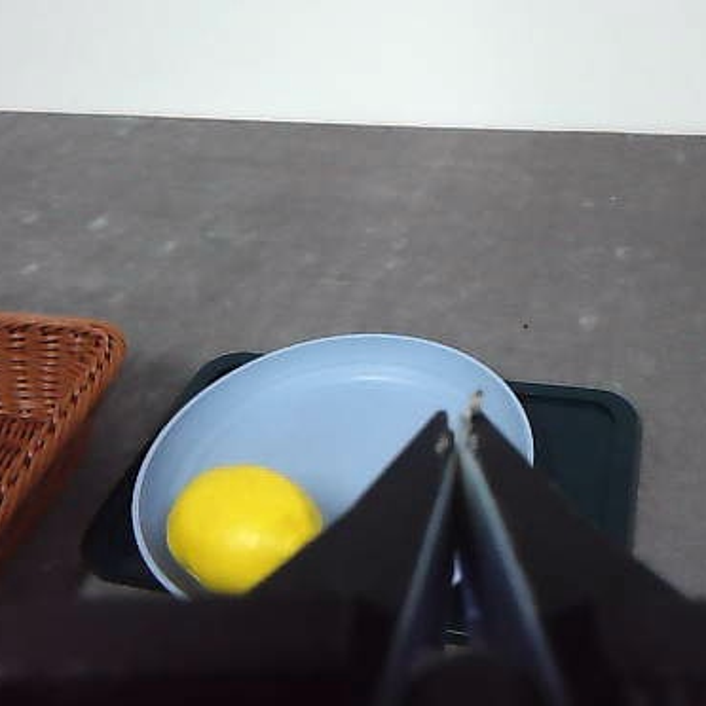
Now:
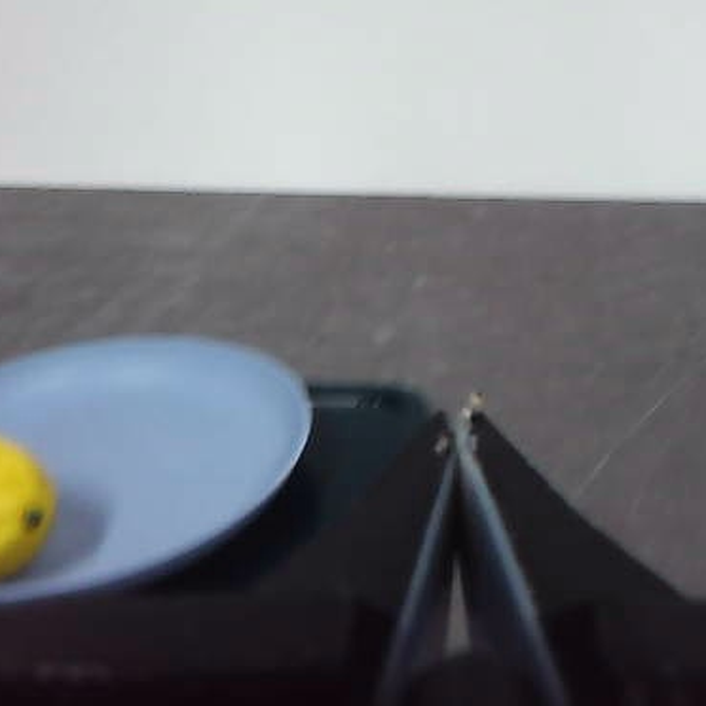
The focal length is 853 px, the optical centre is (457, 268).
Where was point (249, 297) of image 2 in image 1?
[455, 265]
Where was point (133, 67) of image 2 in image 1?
[332, 5]
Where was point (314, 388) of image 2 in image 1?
[527, 385]
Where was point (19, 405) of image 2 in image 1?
[272, 398]
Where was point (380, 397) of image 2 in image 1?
[592, 401]
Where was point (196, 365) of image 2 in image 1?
[420, 362]
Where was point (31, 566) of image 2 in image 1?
hidden
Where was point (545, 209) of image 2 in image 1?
out of view
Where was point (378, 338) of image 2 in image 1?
[584, 323]
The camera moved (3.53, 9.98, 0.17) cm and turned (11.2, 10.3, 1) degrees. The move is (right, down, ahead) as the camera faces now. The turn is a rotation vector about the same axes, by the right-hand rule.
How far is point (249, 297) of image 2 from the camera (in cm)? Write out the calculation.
In image 1: (455, 265)
Lens distortion: small
Corrected for the turn = (455, 265) rotated by (-11.2, -10.3, -1) degrees = (299, 437)
Parallax in y = 437 − 297 = 140 px
Pixels from centre = 437 − 268 = 169 px
Depth = (focal length × move down − pixels from centre × move ahead) / parallax = (853 × 9.98 − 169 × 0.17) / 140 = (8512.94 − 28.73) / 140 = 8484.21 / 140 = 60.6 cm
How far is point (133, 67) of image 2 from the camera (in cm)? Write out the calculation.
In image 1: (332, 5)
Lens distortion: small
Corrected for the turn = (332, 5) rotated by (-11.2, -10.3, -1) degrees = (174, 176)
Parallax in y = 176 − 67 = 109 px
Pixels from centre = 176 − 268 = -92 px
Depth = (focal length × move down − pixels from centre × move ahead) / parallax = (853 × 9.98 − (-92) × 0.17) / 109 = (8512.94 − (-15.64)) / 109 = 8528.58 / 109 = 78.2 cm
